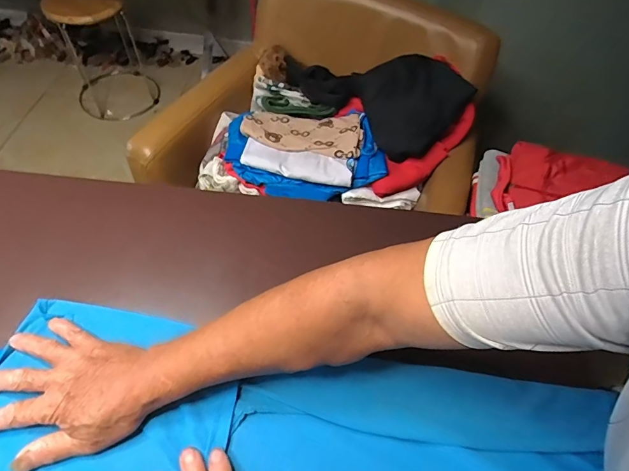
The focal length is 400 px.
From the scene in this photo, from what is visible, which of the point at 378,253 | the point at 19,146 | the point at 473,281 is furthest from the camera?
the point at 19,146

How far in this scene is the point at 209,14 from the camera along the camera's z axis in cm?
152.0

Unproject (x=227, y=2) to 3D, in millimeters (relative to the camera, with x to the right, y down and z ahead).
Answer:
(-377, -1008, 1744)

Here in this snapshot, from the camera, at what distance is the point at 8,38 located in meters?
1.897

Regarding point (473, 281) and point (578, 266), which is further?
point (473, 281)

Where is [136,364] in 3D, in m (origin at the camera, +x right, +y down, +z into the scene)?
(-0.177, 0.128, 0.401)

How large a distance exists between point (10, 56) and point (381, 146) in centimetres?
195.9

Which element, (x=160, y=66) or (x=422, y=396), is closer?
(x=422, y=396)

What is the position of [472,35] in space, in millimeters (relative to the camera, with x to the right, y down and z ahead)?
(329, -416, 840)

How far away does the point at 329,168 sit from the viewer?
830mm

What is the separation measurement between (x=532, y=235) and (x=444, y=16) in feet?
2.525

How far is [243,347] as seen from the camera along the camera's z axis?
1.171ft

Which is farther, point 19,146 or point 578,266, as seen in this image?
point 19,146

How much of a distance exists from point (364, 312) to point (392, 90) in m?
0.606

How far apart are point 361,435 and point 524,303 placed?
242 millimetres

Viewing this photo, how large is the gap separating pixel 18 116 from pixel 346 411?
74.92 inches

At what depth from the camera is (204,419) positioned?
410mm

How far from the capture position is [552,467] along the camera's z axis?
0.416 meters

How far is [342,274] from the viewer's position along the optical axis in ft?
1.101

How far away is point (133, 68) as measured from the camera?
6.154ft

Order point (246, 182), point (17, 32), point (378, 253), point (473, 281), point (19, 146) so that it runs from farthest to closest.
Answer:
1. point (17, 32)
2. point (19, 146)
3. point (246, 182)
4. point (378, 253)
5. point (473, 281)

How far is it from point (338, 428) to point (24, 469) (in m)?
0.292

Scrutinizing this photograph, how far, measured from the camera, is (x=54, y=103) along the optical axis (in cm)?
171.9
